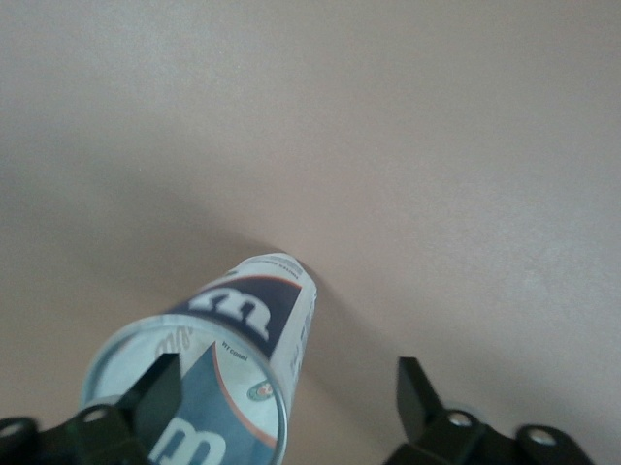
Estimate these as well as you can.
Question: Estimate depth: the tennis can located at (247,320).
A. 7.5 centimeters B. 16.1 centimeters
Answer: B.

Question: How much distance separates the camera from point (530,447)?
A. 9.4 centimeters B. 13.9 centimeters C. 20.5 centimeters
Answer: A.

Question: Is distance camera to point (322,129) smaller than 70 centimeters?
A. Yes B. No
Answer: A.

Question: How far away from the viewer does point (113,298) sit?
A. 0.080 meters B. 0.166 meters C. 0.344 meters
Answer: C.

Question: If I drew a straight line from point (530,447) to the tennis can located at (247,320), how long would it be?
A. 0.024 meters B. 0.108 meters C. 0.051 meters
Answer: B.

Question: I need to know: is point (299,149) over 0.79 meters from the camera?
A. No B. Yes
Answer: A.

